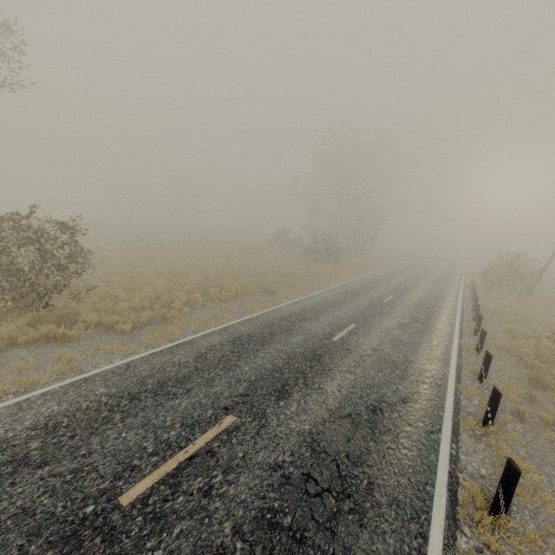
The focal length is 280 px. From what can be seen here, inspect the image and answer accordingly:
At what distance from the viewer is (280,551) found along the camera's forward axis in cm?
346

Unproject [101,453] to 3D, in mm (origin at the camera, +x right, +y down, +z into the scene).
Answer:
(-2820, 2834, 4457)

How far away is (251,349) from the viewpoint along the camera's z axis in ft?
28.1

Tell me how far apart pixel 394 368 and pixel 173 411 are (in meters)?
6.28

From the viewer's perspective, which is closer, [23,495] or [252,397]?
[23,495]

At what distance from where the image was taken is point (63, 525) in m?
3.44

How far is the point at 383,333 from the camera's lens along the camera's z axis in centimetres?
1109

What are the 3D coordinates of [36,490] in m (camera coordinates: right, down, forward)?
(-3.30, 2.92, 3.81)

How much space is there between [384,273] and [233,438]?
81.0 ft

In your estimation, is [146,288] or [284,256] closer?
[146,288]

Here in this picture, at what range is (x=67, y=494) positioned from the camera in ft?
12.4

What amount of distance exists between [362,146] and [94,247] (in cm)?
3496

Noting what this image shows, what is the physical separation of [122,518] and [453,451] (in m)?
5.89

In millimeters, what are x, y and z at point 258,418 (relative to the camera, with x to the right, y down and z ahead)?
(-378, 2858, 5629)

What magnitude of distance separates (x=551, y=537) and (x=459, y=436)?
6.45 feet

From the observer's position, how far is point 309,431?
5457 millimetres

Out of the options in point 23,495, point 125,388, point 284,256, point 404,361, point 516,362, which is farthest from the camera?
point 284,256

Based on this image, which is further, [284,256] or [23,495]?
[284,256]

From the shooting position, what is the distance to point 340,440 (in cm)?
536

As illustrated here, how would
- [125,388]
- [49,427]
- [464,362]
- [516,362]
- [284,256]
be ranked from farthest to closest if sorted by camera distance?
[284,256]
[516,362]
[464,362]
[125,388]
[49,427]

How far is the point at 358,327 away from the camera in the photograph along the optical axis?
1140 cm

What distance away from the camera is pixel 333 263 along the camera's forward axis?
93.5 feet

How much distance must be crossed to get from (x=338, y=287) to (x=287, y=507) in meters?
15.5
